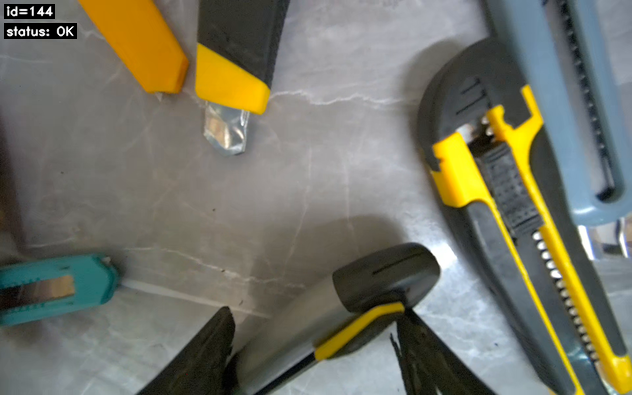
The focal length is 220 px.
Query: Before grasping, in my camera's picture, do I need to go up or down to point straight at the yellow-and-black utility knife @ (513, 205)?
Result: up
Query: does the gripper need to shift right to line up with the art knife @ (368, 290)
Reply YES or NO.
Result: YES
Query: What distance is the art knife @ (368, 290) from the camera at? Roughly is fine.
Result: roughly 7cm
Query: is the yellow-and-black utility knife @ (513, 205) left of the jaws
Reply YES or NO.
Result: NO
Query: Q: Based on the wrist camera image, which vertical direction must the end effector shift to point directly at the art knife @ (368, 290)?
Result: up
